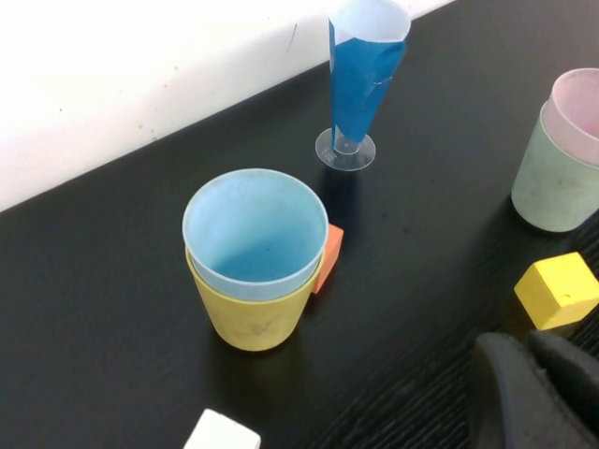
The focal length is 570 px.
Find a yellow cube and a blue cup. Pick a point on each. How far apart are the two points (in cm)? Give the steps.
Yellow cube: pixel (556, 290), depth ~ 37.4 cm
Blue cup: pixel (256, 224), depth ~ 34.2 cm
Gap in the image plane ~ 19.7 cm
Depth gap = 37.4 - 34.2 = 3.2 cm
Straight-line distance = sqrt(gap in the image plane**2 + depth gap**2) = sqrt(19.7**2 + 3.2**2) = 20.0 cm
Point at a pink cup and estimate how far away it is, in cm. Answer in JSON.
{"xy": [571, 116], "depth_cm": 41.2}
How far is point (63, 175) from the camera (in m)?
0.460
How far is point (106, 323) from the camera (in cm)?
39.2
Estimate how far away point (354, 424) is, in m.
0.352
